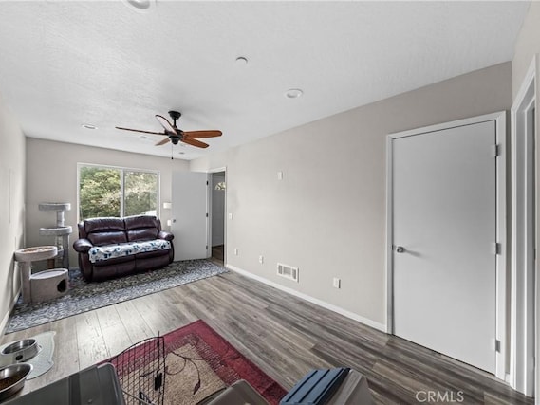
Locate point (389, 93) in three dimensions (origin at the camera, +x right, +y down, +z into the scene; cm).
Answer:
(124, -113, 232)

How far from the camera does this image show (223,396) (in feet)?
2.31

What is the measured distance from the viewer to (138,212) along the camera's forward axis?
215 inches

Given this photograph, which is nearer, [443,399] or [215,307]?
[443,399]

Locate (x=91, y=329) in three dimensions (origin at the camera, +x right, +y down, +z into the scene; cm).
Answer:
(-195, 139, 239)

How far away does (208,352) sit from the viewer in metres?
2.06

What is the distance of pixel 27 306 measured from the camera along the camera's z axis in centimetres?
285

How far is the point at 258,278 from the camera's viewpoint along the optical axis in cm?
391

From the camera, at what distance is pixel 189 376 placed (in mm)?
1803

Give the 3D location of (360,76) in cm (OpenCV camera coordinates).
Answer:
(82, -115, 203)

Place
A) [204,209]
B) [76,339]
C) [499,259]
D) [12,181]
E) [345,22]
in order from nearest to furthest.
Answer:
[345,22] < [499,259] < [76,339] < [12,181] < [204,209]

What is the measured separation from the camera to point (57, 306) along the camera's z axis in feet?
9.36

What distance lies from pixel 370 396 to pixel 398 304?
6.36 feet

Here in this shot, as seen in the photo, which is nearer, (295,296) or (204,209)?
(295,296)

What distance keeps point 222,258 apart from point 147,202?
2429 millimetres

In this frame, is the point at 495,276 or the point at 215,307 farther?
the point at 215,307

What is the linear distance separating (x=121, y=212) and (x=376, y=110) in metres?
5.53

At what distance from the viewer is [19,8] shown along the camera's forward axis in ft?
4.24

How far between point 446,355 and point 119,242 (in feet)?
17.3

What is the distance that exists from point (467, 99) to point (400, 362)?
93.8 inches

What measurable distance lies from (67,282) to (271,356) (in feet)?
10.7

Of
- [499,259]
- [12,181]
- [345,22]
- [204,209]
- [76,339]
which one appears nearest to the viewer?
[345,22]

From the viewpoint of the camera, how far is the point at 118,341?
7.25 feet
